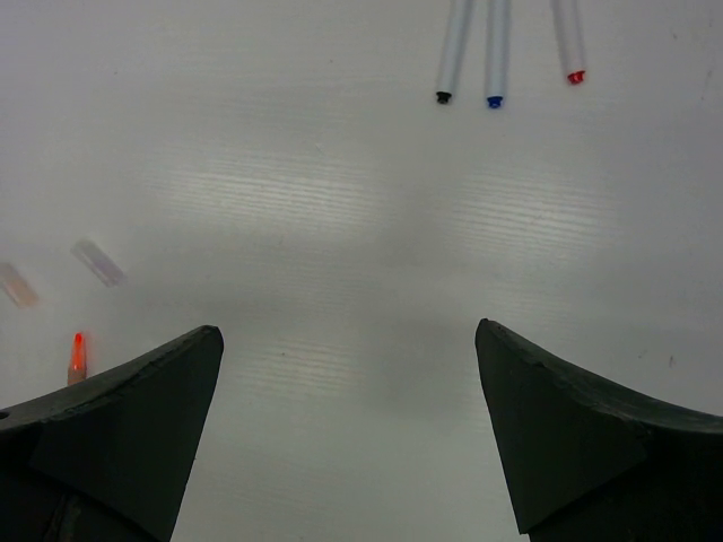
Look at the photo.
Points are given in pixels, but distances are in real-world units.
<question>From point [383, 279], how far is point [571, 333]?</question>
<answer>About 12.1 centimeters</answer>
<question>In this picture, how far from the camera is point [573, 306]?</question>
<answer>About 27.1 centimeters</answer>
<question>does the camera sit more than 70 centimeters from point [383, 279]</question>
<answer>No</answer>
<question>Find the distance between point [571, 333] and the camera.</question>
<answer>About 27.3 centimeters</answer>
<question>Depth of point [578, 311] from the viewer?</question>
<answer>About 27.1 centimeters</answer>
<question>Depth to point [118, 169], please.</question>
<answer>About 31.9 centimeters</answer>
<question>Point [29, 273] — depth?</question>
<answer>About 34.0 centimeters</answer>
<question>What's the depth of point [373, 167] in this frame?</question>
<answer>About 28.7 centimeters</answer>
